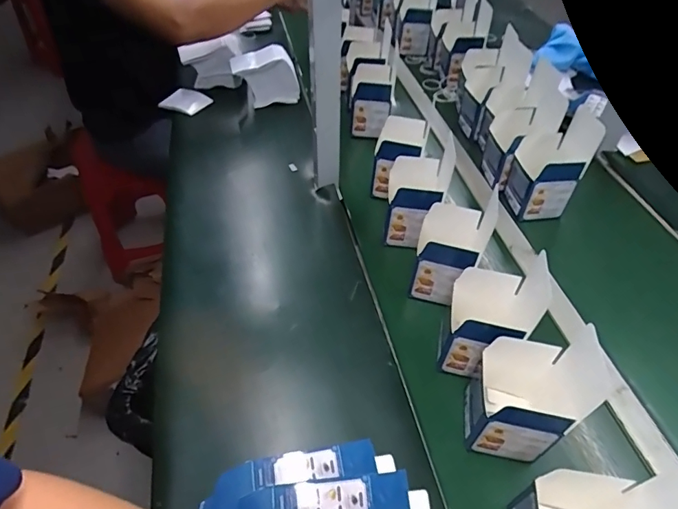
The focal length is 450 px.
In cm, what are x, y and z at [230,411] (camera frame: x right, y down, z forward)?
(-14.3, 20.7, 58.8)

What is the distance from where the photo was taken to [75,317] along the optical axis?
140.8 cm

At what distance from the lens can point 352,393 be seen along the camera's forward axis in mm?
591

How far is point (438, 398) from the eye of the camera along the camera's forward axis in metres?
0.658

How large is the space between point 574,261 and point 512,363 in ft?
0.943

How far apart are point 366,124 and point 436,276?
403 mm

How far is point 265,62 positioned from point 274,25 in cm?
34.5

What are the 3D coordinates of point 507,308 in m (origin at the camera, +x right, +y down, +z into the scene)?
(0.216, 0.069, 0.572)

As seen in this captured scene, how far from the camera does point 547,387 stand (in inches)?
20.47

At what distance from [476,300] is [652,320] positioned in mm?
295

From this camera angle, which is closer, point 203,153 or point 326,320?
point 326,320

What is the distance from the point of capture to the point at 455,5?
102.0cm

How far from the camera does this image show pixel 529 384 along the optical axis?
1.720 ft

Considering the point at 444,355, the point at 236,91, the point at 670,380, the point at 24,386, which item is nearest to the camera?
the point at 444,355

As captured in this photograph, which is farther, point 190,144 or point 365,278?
point 190,144

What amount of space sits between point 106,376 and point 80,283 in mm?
493

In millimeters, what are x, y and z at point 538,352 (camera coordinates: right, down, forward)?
(223, 110, 500)

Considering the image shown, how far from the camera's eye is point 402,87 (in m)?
1.099

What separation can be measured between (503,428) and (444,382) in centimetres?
18.6

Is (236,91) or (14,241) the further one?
(14,241)

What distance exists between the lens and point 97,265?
1553 mm

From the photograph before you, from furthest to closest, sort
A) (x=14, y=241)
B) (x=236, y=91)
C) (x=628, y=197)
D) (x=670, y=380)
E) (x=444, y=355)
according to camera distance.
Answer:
(x=14, y=241)
(x=236, y=91)
(x=628, y=197)
(x=670, y=380)
(x=444, y=355)

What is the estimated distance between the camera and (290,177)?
32.96 inches
